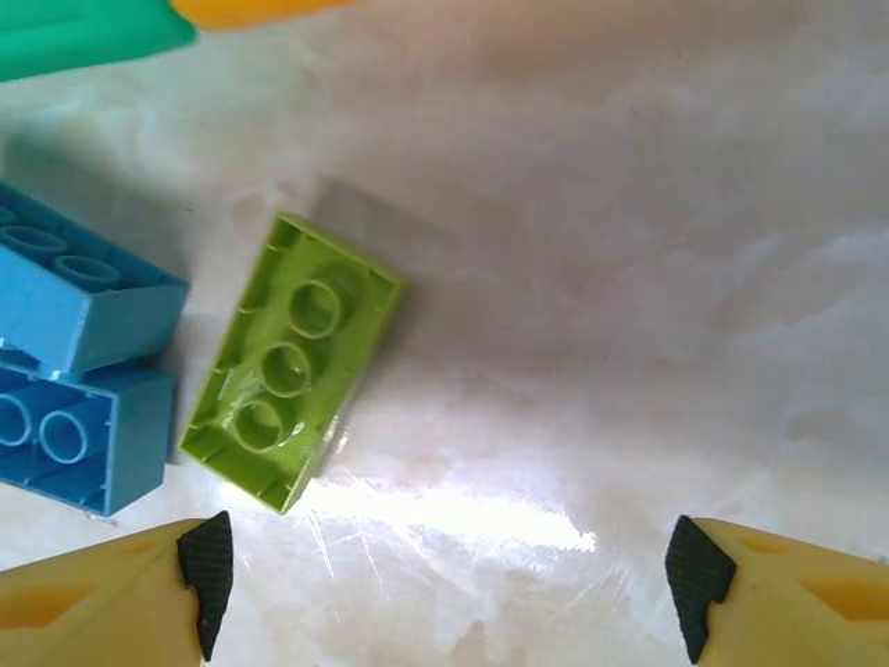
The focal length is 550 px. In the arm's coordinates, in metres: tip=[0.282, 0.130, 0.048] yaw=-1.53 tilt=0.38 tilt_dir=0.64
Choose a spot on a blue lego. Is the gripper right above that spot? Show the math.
Blue lego: pixel (85, 305)
Going straight down, the gripper lands at: (484, 463)
Error right in the picture ~ -0.076 m
Error up in the picture ~ 0.040 m
Picture right, in the arm's axes = (cos(yaw), sin(yaw)) = (cos(-1.53), sin(-1.53)) = (0.041, -0.999)
Picture up, in the arm's axes = (-sin(yaw), cos(yaw)) = (0.999, 0.041)
Move = error right * picture right + error up * picture up = -0.076 * (0.041, -0.999) + 0.040 * (0.999, 0.041) = (0.037, 0.078) m
Goal = tip + move = (0.282, 0.130) + (0.037, 0.078) = (0.319, 0.208) m
Distance to move = sqrt(0.037**2 + 0.078**2) = 0.086 m
Lined up (within 0.02 m)? 0.086 >= 0.02, so no
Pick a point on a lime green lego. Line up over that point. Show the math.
Lime green lego: pixel (320, 305)
Going straight down, the gripper lands at: (484, 463)
Error right in the picture ~ -0.036 m
Error up in the picture ~ 0.039 m
Picture right, in the arm's axes = (cos(yaw), sin(yaw)) = (cos(-1.53), sin(-1.53)) = (0.041, -0.999)
Picture up, in the arm's axes = (-sin(yaw), cos(yaw)) = (0.999, 0.041)
Move = error right * picture right + error up * picture up = -0.036 * (0.041, -0.999) + 0.039 * (0.999, 0.041) = (0.037, 0.038) m
Goal = tip + move = (0.282, 0.130) + (0.037, 0.038) = (0.319, 0.168) m
Distance to move = sqrt(0.037**2 + 0.038**2) = 0.053 m
Already lined up (within 0.02 m)? 0.053 >= 0.02, so no
